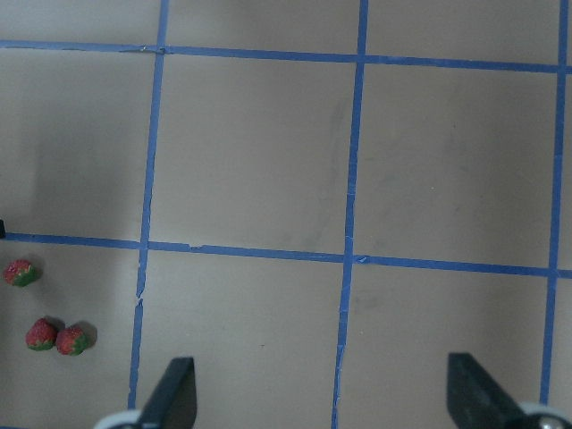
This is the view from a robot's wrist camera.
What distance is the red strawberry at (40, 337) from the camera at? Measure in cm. 47.5 cm
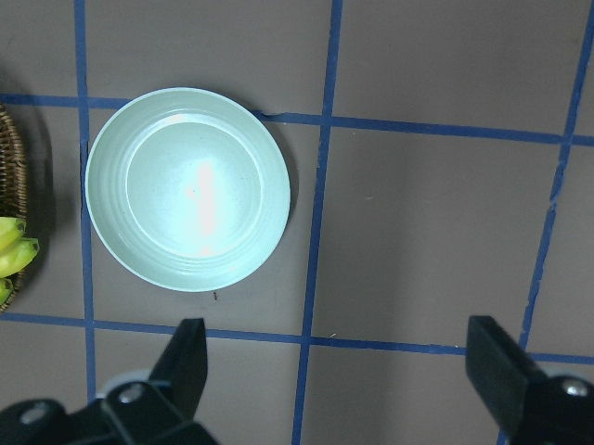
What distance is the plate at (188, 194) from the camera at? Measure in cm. 43.8 cm
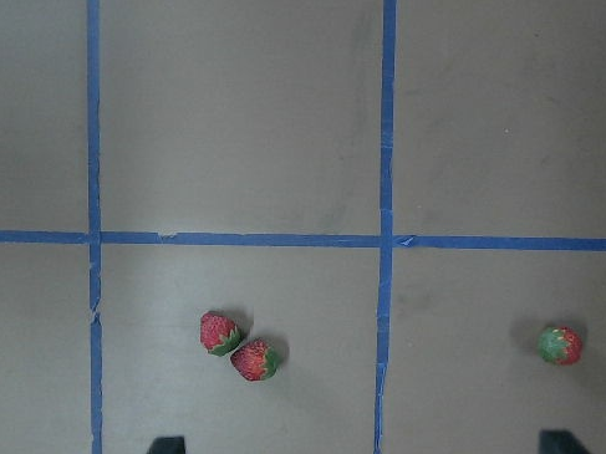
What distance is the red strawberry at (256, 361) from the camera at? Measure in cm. 45.7 cm
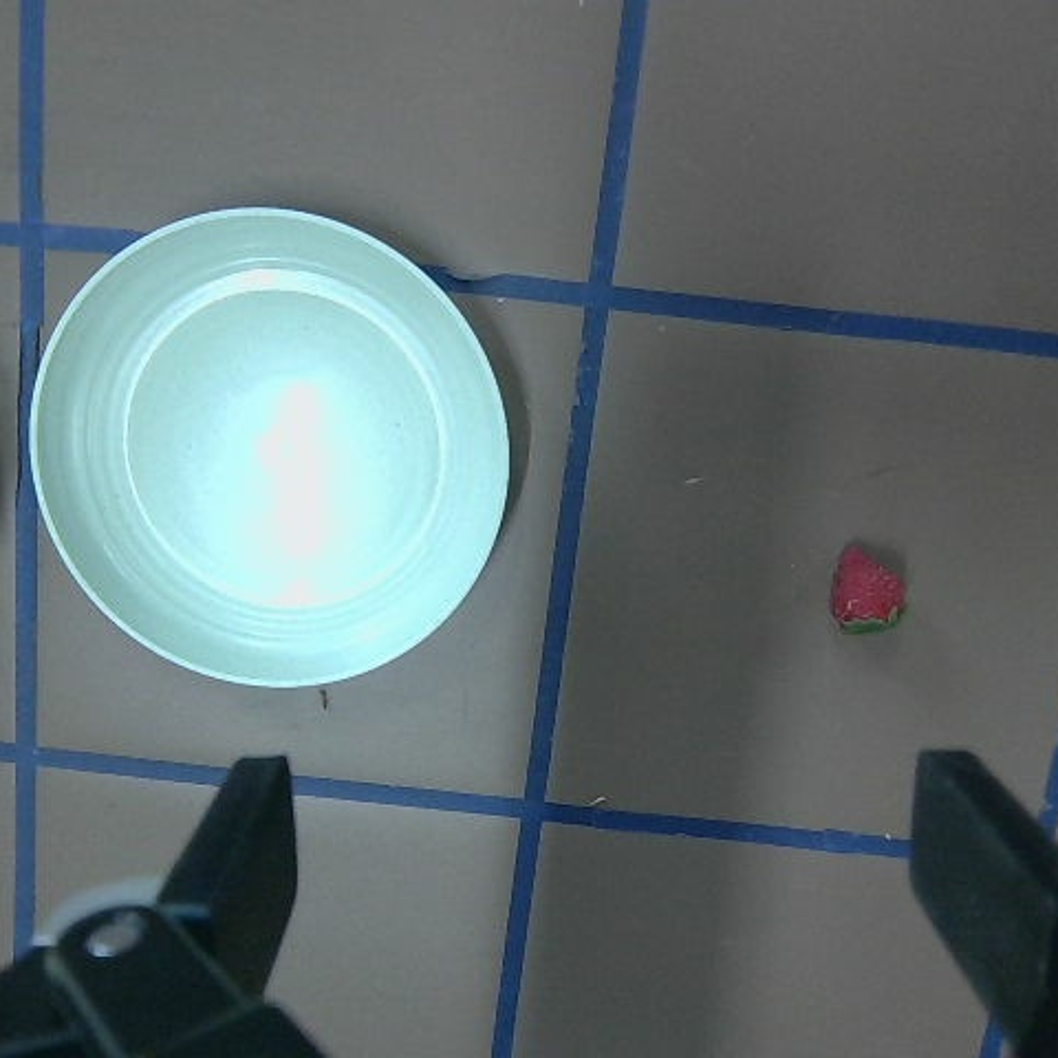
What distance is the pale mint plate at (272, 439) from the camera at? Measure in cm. 44.2 cm
